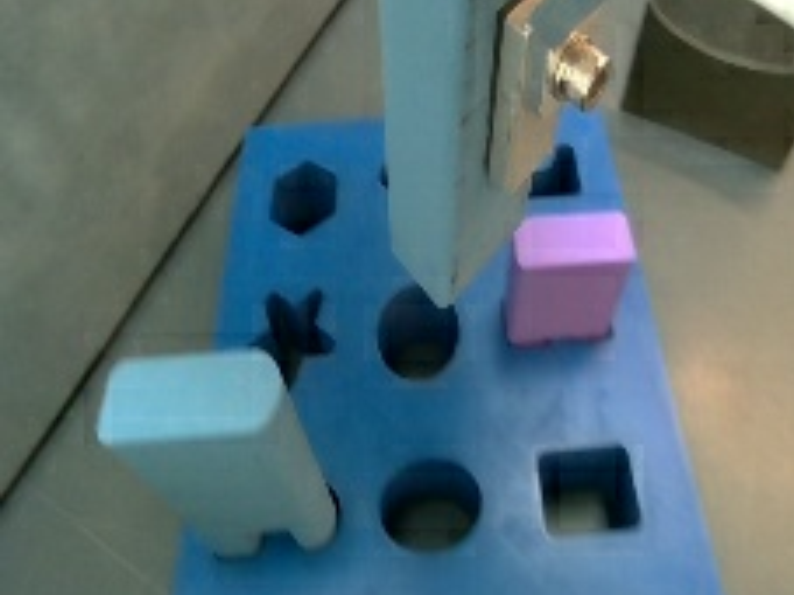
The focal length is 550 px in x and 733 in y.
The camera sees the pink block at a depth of 9.5 inches.
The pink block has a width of 2.0 inches.
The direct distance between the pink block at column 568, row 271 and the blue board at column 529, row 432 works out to 2.4 inches.
